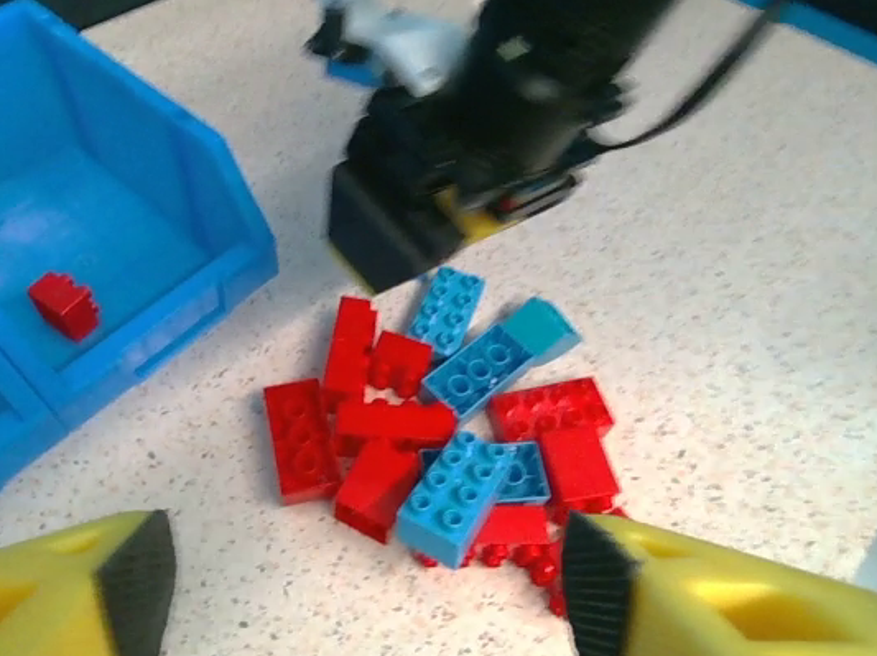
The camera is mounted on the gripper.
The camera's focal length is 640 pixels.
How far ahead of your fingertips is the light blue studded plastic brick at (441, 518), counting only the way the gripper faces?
5.6in.

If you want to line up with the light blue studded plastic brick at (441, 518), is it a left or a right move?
Right.

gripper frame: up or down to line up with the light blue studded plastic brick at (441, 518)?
Down.

